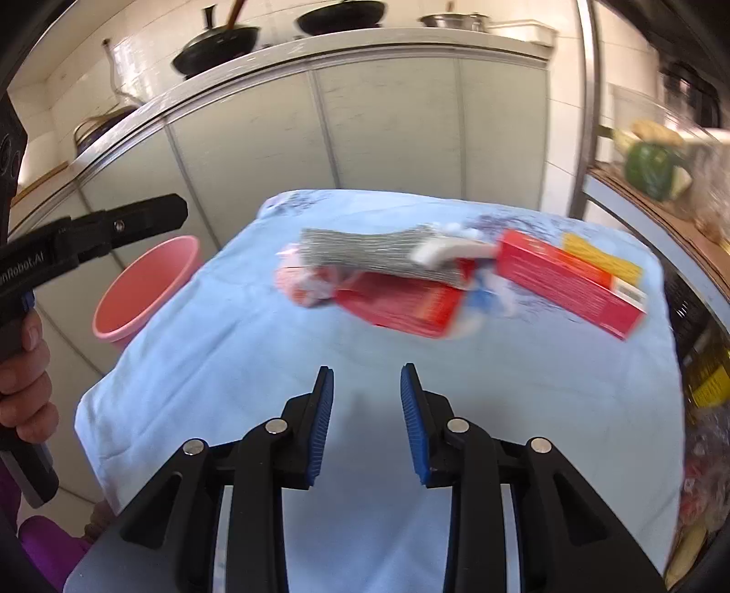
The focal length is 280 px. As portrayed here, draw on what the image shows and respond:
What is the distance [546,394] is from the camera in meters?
0.149

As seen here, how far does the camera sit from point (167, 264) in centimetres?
41.5

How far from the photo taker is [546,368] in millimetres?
162

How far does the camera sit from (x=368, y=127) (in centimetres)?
63.5

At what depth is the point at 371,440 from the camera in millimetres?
153

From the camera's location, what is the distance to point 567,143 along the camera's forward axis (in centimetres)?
65.0

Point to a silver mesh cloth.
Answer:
[365,256]

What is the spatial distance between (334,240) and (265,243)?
142mm

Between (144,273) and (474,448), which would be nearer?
(474,448)

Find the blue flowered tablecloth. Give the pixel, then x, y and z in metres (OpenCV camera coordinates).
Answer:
(365,347), at (-0.001, 0.033, 0.203)

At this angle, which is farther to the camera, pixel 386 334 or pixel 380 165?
pixel 380 165

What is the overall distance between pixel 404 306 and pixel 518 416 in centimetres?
11.3

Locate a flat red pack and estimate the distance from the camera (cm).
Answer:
[402,300], 21.2 cm

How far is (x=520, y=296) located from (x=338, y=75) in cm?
65.8

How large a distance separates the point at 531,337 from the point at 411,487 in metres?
0.134

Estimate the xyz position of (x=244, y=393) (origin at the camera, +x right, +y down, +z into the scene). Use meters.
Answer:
(-0.090, 0.068, 0.186)

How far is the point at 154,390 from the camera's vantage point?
0.635 ft

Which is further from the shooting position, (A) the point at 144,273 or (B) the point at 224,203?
(B) the point at 224,203

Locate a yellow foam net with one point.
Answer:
(602,261)

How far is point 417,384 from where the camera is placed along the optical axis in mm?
106

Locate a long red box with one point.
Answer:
(570, 282)

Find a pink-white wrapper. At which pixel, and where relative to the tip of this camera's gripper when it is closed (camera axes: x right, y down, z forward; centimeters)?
[305,282], offset (-4.6, -5.1, 7.7)

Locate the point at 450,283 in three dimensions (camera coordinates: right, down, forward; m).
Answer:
(0.065, -0.014, 0.211)
